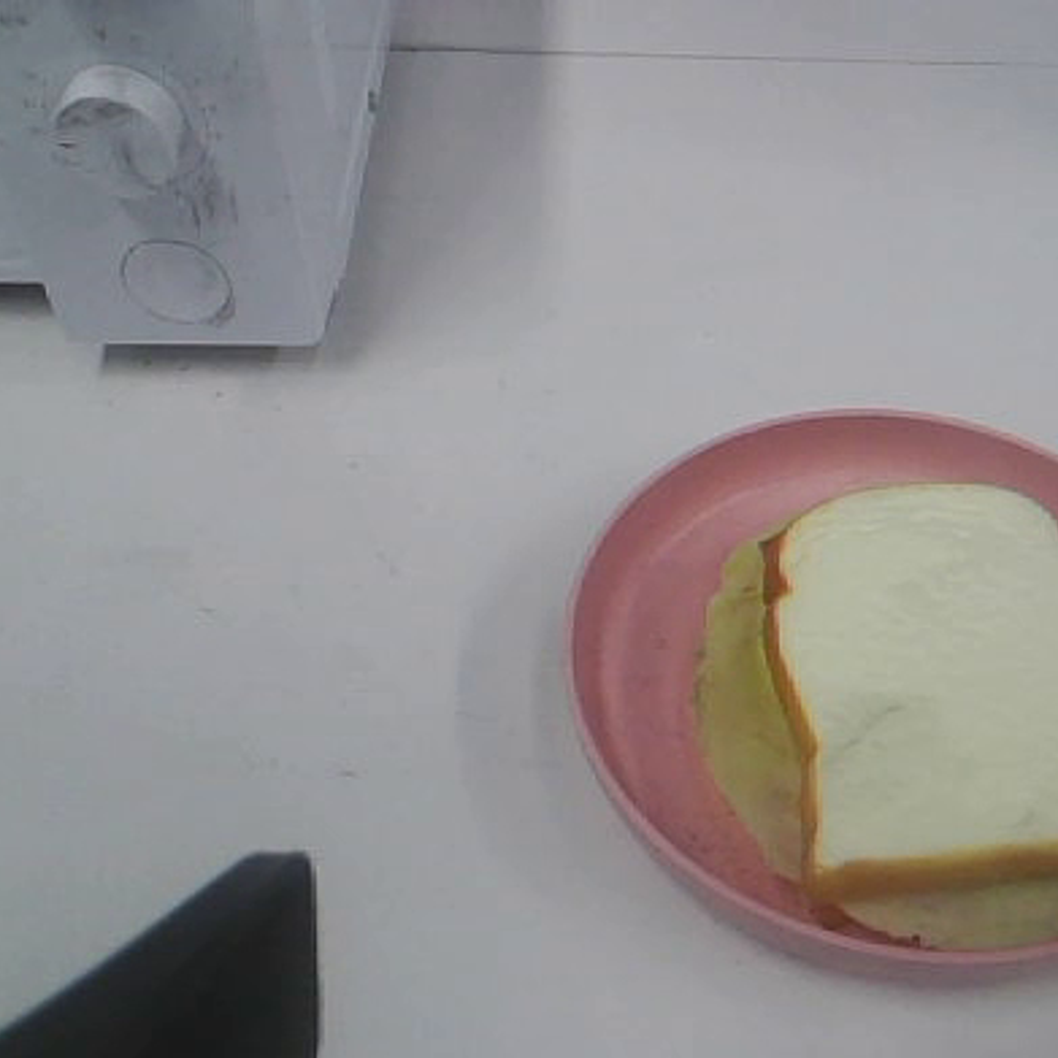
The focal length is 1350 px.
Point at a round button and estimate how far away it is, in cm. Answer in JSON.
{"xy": [177, 282], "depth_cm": 48.1}
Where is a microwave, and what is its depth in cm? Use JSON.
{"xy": [152, 161], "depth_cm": 42.5}
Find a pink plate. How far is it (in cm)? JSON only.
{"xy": [650, 575], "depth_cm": 45.1}
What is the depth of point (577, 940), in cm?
37.8
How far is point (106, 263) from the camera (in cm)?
47.3
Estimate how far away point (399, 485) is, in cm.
48.7
